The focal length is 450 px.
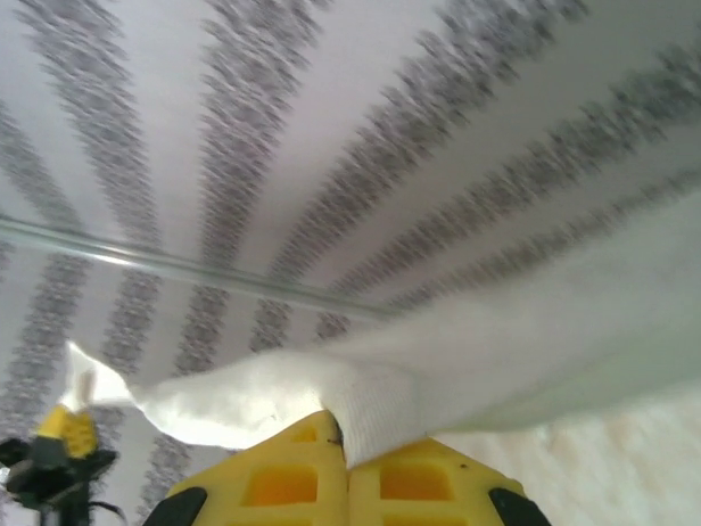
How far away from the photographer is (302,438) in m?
0.079

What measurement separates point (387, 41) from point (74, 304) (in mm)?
798

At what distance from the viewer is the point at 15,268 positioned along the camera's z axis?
2.672ft

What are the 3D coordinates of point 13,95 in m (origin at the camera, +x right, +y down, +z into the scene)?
(-0.330, -0.164, 0.433)

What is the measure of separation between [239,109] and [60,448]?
16.92 inches

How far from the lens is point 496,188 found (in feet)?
1.496

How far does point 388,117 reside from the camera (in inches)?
14.73

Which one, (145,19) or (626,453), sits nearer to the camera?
(145,19)

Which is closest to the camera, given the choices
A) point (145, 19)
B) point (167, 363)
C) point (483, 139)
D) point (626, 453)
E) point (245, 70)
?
point (145, 19)

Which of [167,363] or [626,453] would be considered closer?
[626,453]

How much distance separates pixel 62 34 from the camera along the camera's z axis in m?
0.340

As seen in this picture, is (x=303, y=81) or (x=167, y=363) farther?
(x=167, y=363)

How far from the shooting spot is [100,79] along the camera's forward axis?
385 millimetres

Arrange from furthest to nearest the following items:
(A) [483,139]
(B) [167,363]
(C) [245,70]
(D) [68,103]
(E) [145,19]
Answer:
1. (B) [167,363]
2. (D) [68,103]
3. (A) [483,139]
4. (C) [245,70]
5. (E) [145,19]

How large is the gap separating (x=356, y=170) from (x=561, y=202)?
0.213 metres

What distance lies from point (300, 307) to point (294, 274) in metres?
0.107

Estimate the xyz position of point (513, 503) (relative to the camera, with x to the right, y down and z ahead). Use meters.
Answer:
(0.022, 0.032, 0.058)

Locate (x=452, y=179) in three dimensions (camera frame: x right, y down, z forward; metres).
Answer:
(0.102, -0.084, 0.453)

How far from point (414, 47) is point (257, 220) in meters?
0.397

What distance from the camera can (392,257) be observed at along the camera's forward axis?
27.94 inches

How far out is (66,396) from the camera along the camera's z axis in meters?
0.521

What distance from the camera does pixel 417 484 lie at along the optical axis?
7.1cm

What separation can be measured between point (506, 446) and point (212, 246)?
0.585m
